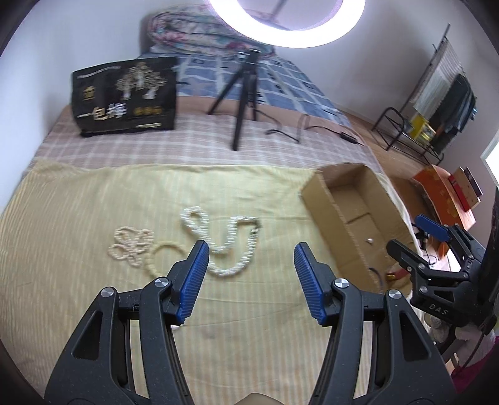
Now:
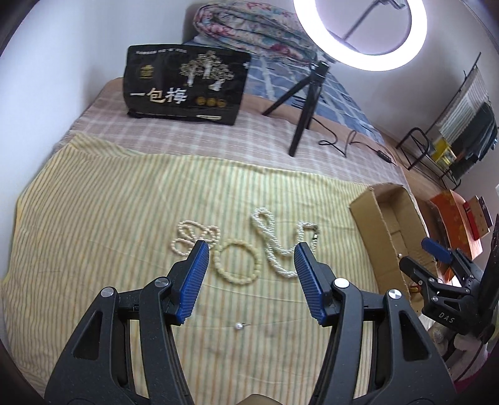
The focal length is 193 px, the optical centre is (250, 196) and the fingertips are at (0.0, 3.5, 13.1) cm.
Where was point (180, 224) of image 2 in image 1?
[117, 231]
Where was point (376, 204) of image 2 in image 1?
[324, 187]
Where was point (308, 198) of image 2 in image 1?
[248, 191]
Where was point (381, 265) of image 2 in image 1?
[342, 255]
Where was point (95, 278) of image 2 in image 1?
[55, 286]
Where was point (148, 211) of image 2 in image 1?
[92, 222]
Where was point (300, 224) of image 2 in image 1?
[233, 219]
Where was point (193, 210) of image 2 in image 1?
[129, 217]
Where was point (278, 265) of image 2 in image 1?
[211, 264]
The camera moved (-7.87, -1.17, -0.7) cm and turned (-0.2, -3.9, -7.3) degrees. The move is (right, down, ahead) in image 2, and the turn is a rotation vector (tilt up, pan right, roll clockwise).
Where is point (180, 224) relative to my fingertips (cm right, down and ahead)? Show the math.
Same point in image 1: (117, 231)
Lens distortion: too large to triangulate
Depth by eye ≈ 22.8 cm
Right of the camera ≈ -8.7 cm
Down from the camera ≈ 3.5 cm
Offset = (right, down, depth) − fingertips = (-8.7, 3.5, 22.8) − (0.0, 3.5, 13.1) = (-8.7, 0.0, 9.7) cm
Between the fingers? no
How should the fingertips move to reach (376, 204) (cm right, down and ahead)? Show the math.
Same point in image 1: (324, 187)
Lens distortion: too large to triangulate
Depth by eye ≈ 26.4 cm
Right of the camera ≈ 20.6 cm
Down from the camera ≈ 1.2 cm
Offset = (right, down, depth) − fingertips = (20.6, 1.2, 26.4) − (0.0, 3.5, 13.1) = (20.6, -2.3, 13.3) cm
Between the fingers? no
